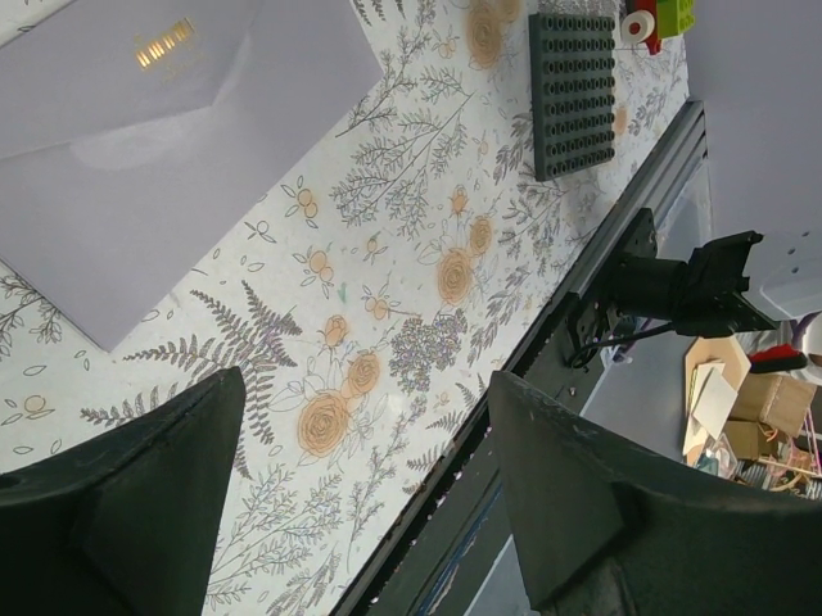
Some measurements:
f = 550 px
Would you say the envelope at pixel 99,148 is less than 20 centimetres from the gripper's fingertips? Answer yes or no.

Yes.

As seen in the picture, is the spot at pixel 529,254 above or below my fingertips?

Above.

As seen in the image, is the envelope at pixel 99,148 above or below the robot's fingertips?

Above.

